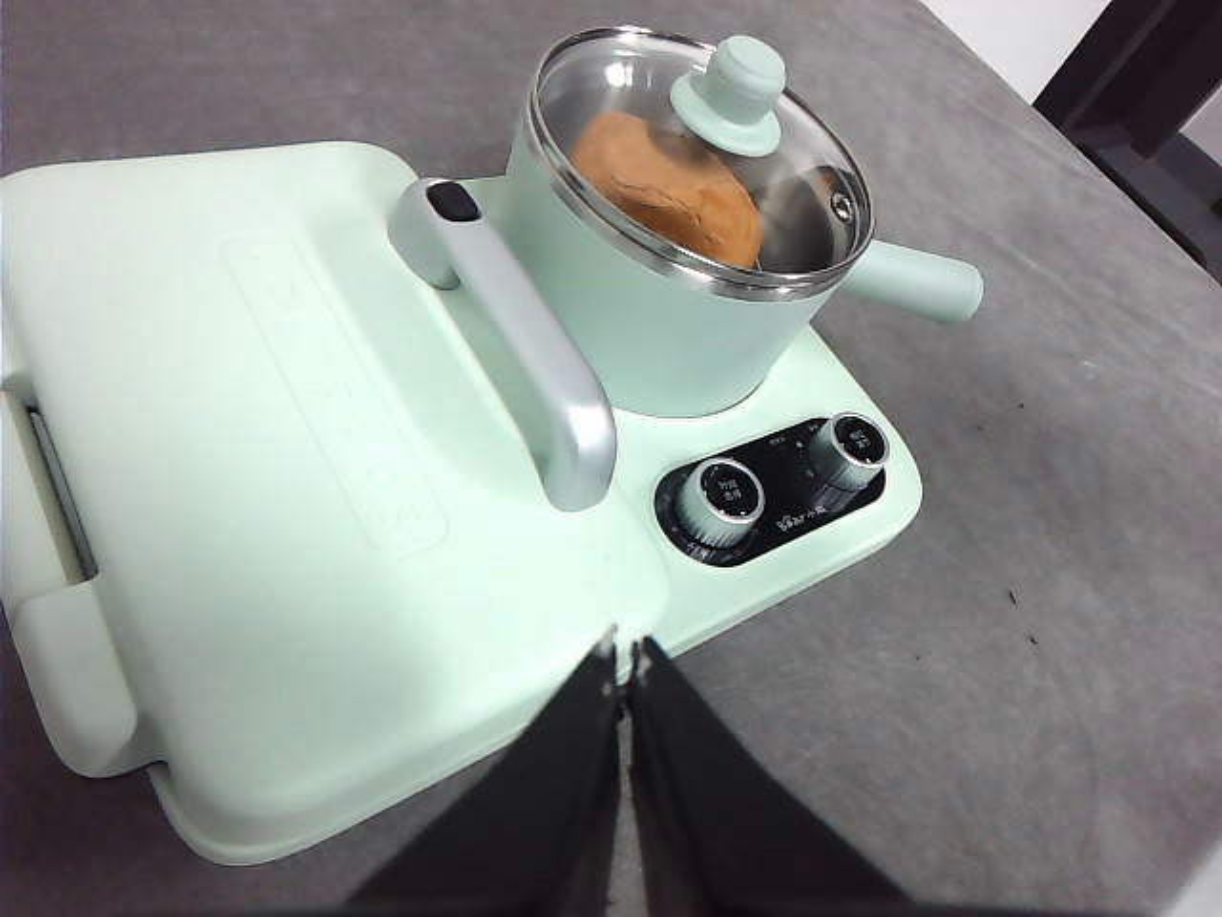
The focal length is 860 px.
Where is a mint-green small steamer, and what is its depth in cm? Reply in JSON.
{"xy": [650, 316], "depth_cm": 34.1}
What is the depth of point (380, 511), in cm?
28.2
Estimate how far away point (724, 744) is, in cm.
9.0
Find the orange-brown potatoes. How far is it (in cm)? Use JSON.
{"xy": [669, 191], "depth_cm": 36.1}
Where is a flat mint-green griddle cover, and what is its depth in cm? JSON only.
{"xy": [251, 440], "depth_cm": 28.5}
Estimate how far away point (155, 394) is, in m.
0.284
